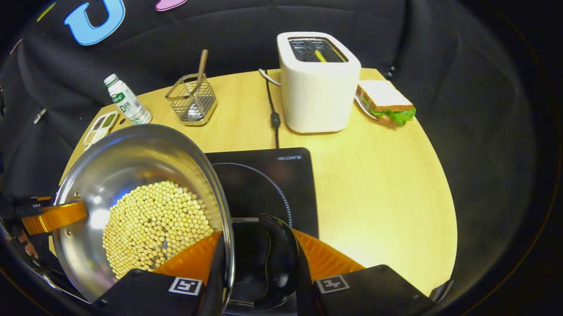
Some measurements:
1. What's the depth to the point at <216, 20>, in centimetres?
42.3cm
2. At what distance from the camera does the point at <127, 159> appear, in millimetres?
170mm
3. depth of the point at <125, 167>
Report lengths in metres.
0.174m
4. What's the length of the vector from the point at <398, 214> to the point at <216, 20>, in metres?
0.752m
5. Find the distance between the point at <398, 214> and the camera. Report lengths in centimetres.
25.4cm
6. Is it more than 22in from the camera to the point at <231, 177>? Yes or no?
no
